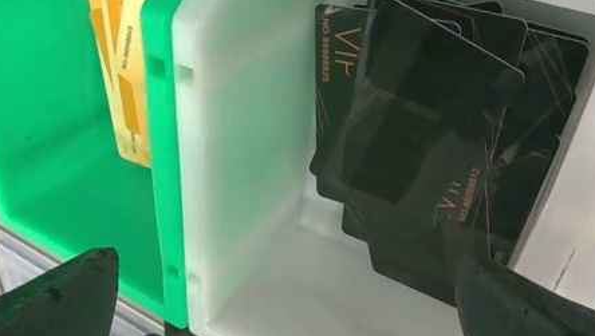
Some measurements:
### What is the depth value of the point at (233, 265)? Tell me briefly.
The depth at the point at (233, 265) is 24 cm.

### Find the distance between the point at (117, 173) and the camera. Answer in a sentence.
From the viewpoint of this photo, the point at (117, 173) is 31 cm away.

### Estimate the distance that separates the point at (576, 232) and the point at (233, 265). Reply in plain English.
Straight-line distance, the point at (576, 232) to the point at (233, 265): 14 cm.

